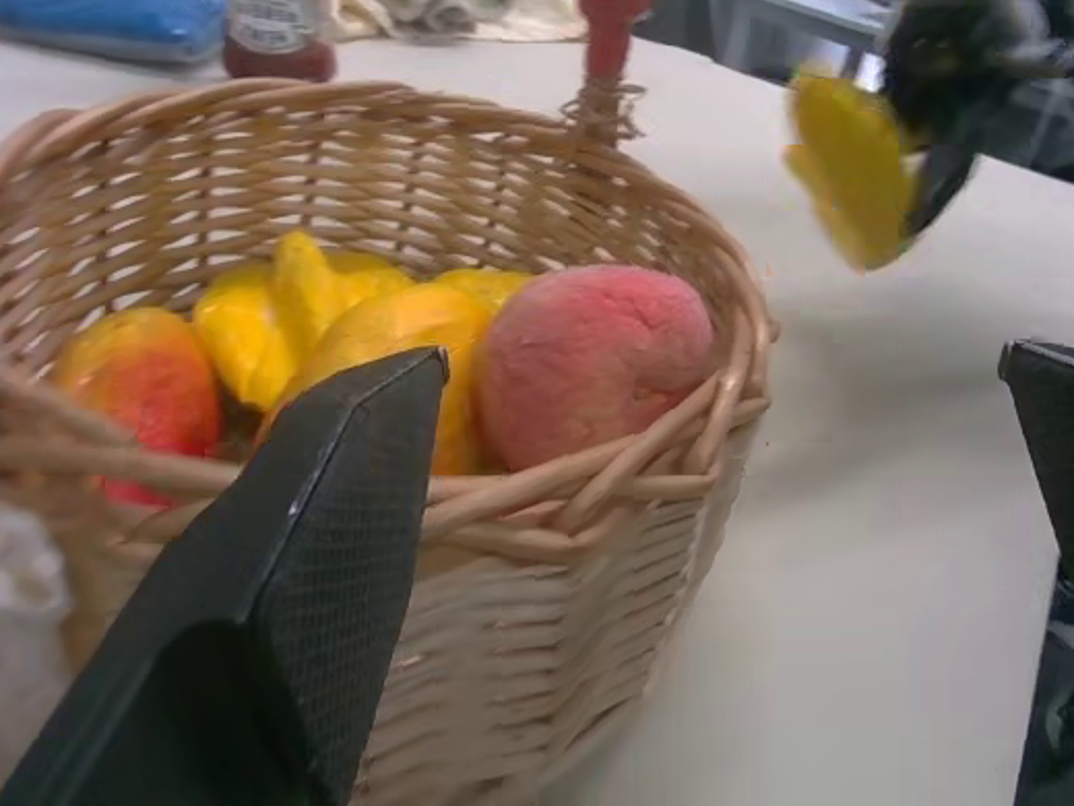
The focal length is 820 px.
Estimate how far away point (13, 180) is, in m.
0.20
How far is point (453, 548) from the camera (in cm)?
12.9
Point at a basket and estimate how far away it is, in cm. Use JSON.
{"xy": [562, 567], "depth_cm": 14.6}
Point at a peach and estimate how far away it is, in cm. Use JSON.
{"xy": [595, 350], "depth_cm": 17.9}
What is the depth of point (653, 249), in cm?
26.2
